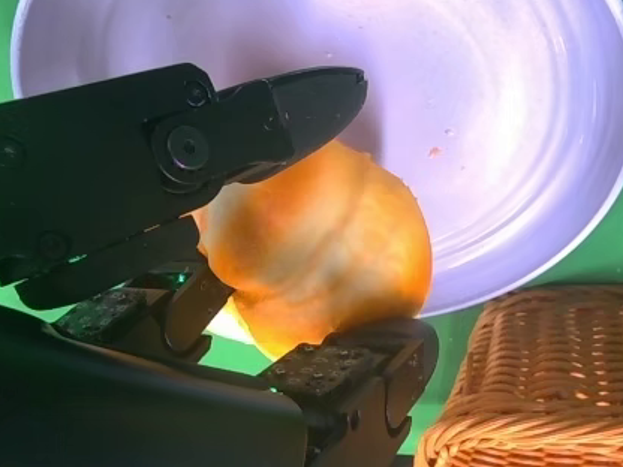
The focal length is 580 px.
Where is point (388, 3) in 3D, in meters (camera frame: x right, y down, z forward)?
(0.022, -0.065, 0.168)

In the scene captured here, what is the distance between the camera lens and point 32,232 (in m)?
0.072

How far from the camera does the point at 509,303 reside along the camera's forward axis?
264 mm

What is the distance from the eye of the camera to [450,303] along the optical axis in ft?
0.802

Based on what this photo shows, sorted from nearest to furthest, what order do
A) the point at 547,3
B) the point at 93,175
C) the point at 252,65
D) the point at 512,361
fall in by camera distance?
the point at 93,175
the point at 547,3
the point at 252,65
the point at 512,361

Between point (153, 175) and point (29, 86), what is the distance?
0.120 meters

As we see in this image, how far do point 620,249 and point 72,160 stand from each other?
0.755ft

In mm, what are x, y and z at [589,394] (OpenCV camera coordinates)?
(105, 61, 212)

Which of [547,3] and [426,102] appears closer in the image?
[547,3]

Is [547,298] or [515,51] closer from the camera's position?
[515,51]

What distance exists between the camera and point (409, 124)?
19.8cm

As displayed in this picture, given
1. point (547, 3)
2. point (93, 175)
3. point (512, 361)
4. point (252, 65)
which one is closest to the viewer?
point (93, 175)

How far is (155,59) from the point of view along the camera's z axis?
0.190 meters

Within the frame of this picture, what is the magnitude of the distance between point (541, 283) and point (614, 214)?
5.1 centimetres

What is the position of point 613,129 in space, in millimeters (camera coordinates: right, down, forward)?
(90, -31, 173)

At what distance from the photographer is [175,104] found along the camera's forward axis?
0.274 ft

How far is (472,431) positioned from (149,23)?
17.7 cm

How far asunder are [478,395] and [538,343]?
0.129 ft

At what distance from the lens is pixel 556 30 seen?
6.30 inches

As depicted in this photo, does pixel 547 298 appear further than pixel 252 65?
Yes

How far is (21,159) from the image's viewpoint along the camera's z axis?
7.1 cm

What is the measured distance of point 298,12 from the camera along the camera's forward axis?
6.83 inches

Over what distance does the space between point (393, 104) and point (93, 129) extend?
132 millimetres
